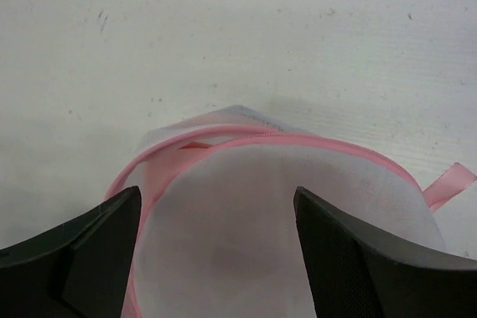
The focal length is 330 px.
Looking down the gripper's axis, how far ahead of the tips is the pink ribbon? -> 0.055 meters.
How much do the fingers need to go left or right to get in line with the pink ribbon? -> Right 0.176 meters.
